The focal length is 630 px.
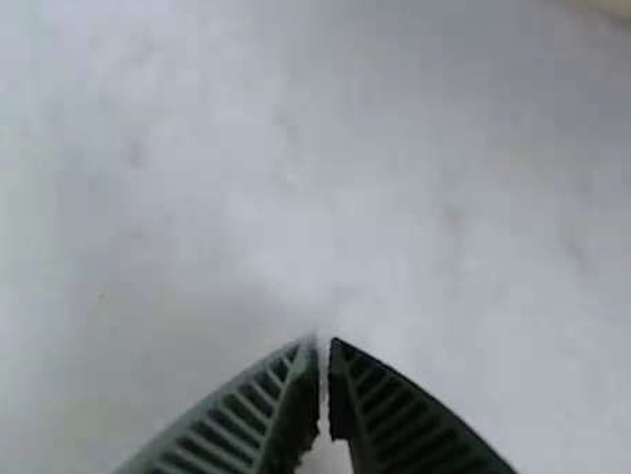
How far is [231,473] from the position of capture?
9.3 centimetres

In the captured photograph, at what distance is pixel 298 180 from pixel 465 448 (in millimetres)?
82

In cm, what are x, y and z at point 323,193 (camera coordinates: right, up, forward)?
(0.2, 1.1, 15.4)

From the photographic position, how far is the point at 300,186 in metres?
0.16

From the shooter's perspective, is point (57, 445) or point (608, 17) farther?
point (57, 445)

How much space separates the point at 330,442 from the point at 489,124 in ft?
0.27

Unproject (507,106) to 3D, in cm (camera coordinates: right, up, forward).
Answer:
(4.5, 3.0, 14.4)

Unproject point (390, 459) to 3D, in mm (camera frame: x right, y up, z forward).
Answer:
(11, -34, 95)

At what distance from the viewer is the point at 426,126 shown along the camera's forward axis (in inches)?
5.85

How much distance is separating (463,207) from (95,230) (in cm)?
9.6

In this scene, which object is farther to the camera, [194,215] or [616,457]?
[194,215]

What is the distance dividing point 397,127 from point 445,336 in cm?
5.1

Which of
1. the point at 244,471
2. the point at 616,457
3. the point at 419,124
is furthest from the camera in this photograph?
the point at 419,124

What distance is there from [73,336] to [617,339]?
0.13m

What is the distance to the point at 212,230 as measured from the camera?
161 millimetres

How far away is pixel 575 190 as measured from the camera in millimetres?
137

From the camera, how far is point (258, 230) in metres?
0.16

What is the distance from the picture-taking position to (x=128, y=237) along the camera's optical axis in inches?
6.61

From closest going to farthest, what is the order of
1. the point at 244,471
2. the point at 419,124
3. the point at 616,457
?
1. the point at 244,471
2. the point at 616,457
3. the point at 419,124

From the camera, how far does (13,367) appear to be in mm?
172

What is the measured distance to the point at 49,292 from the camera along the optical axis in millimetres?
172

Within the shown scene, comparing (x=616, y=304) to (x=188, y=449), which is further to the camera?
(x=616, y=304)

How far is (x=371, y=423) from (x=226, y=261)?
0.224ft
